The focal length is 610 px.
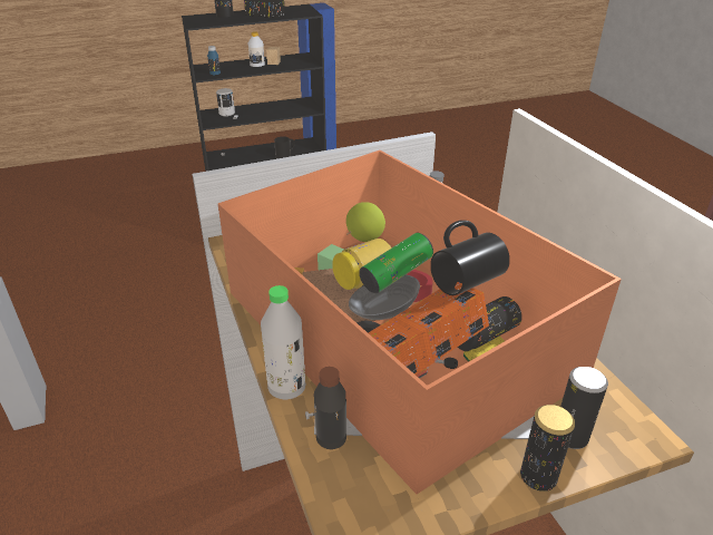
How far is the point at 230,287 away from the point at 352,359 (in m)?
0.460

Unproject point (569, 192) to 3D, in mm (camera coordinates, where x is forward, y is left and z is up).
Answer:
(1504, -510, 180)

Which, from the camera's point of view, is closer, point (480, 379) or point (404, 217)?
point (480, 379)

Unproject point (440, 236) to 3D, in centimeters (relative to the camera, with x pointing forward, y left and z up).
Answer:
(129.4, -17.4, 6.4)

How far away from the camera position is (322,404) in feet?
2.995

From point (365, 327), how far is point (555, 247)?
371mm

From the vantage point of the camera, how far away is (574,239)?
1.526 m

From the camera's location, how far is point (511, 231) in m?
1.122

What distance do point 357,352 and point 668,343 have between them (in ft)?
2.518

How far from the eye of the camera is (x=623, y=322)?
1.430m

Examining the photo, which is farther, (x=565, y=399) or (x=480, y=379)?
(x=565, y=399)

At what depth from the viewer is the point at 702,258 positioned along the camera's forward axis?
119.4 cm

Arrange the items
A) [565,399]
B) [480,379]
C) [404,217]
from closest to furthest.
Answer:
[480,379] → [565,399] → [404,217]

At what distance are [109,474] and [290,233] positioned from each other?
1.216 metres

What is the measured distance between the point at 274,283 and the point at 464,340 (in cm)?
33.9

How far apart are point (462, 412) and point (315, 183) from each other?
616mm

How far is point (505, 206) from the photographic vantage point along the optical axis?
1.777 meters

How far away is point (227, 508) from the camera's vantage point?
74.49 inches

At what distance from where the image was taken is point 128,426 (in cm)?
215.0

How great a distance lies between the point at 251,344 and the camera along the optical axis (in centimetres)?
116.9

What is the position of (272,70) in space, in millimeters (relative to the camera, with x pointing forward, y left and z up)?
(2679, 372, 866)

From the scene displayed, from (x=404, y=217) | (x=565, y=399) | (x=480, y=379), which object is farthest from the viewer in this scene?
(x=404, y=217)
